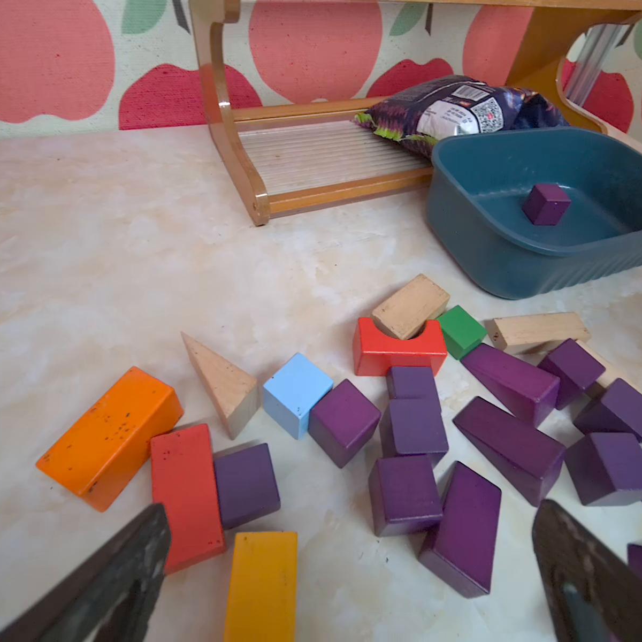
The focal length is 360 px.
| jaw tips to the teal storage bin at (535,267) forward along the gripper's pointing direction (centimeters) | 19.5 |
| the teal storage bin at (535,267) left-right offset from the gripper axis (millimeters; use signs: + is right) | +143 |
